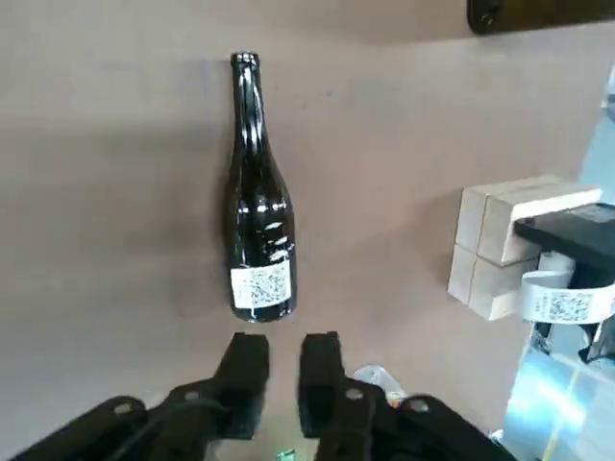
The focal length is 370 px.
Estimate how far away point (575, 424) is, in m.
2.455
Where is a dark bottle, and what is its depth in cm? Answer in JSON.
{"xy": [258, 230], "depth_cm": 40.0}
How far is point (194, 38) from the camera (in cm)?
38.0
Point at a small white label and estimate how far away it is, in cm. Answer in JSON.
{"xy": [260, 287], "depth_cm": 41.7}
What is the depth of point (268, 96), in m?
0.430
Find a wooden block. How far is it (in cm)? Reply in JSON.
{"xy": [525, 254], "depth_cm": 56.5}
